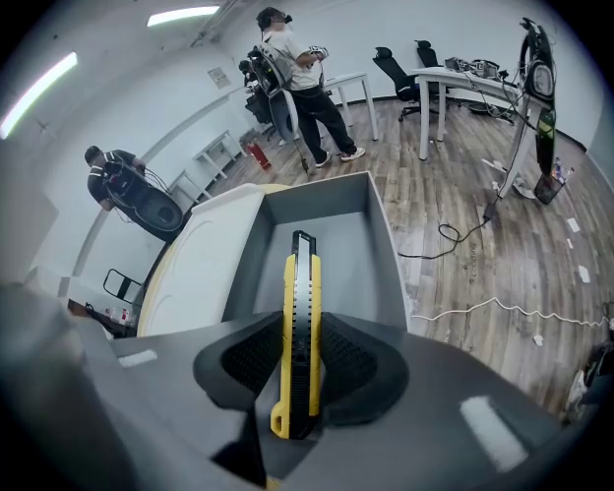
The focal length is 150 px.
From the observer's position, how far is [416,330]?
1.777 ft

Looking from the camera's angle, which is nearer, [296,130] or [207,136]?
[296,130]

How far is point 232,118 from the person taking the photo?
8.178 ft

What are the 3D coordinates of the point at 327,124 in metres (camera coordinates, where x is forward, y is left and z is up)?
(1.043, -0.176, 1.027)

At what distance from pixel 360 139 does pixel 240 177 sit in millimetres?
1885

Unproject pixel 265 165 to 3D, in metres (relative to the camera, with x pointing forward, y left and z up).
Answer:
(1.891, 0.587, 1.122)

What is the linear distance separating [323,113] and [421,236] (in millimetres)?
1149

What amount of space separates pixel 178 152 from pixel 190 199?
3.179ft

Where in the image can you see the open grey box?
(386, 240)

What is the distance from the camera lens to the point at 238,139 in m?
2.800

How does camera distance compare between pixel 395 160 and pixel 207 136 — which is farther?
pixel 207 136

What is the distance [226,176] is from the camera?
2.533 metres

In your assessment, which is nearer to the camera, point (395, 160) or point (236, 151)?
point (395, 160)

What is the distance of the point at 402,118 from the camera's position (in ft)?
4.399

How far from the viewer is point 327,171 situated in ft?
4.466

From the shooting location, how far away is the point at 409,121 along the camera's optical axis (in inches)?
51.53

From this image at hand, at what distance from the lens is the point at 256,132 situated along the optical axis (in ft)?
9.531

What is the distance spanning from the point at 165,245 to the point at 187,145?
6.557ft
